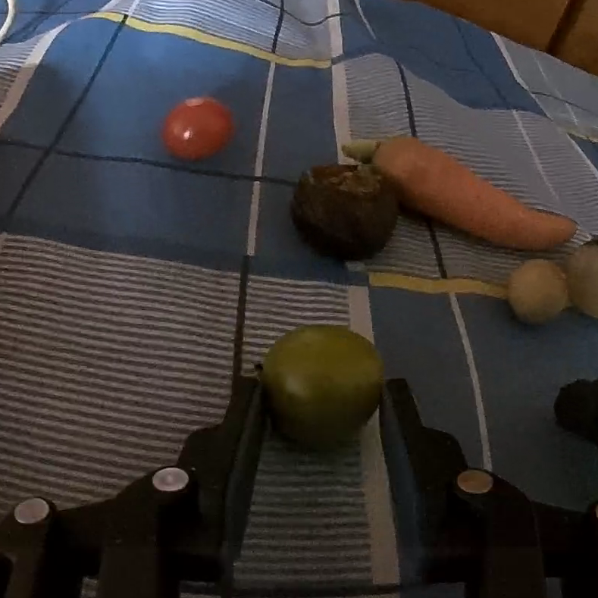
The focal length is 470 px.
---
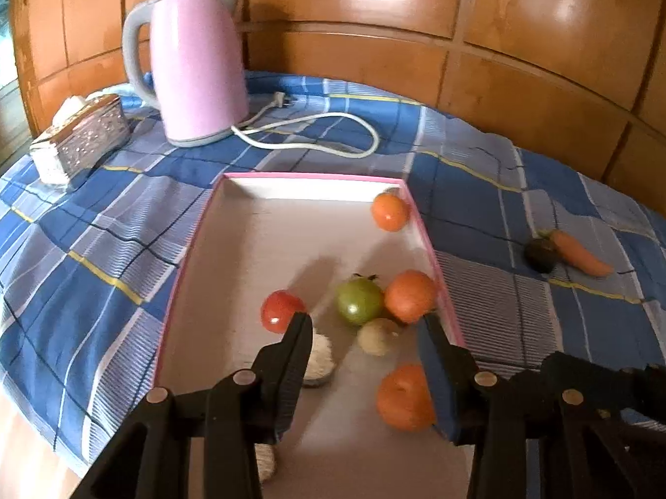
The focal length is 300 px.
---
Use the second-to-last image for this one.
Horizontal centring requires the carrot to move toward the left.
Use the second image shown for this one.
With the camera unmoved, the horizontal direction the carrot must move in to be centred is left.
